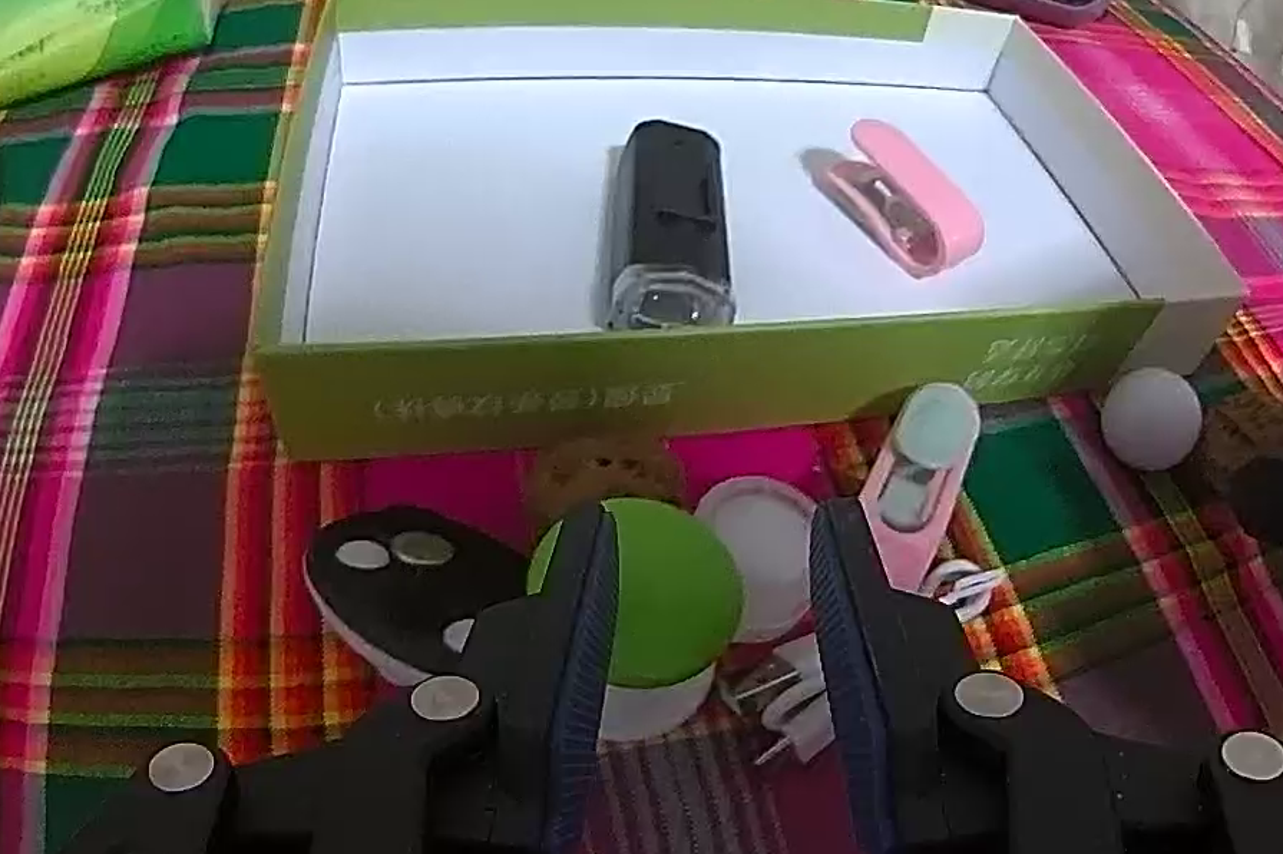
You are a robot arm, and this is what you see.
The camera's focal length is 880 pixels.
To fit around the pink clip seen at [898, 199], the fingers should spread 0.027 m.
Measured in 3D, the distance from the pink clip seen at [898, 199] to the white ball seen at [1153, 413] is 0.093 m.
